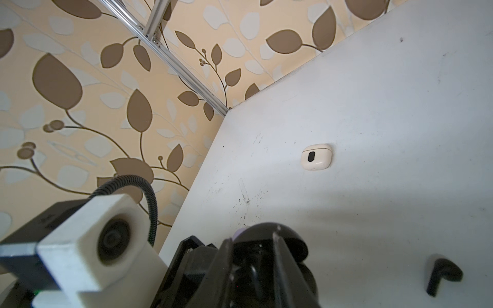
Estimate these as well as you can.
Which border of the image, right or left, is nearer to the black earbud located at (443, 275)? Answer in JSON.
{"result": "right"}
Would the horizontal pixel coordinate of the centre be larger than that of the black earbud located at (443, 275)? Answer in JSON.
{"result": "no"}
